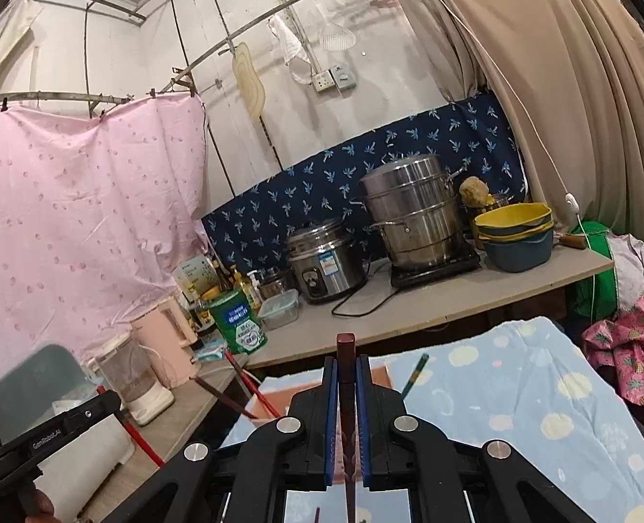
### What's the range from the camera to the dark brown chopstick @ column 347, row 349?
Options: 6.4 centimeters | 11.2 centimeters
11.2 centimeters

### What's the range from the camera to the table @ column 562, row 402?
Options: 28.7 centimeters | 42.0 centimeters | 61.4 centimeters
28.7 centimeters

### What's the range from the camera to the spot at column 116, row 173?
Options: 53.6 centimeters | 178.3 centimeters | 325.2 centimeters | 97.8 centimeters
97.8 centimeters

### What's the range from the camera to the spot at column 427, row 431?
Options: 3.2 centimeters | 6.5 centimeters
6.5 centimeters

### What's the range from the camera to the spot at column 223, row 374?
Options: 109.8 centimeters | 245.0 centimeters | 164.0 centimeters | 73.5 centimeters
73.5 centimeters

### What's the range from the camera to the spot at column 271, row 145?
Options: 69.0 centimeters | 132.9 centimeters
132.9 centimeters

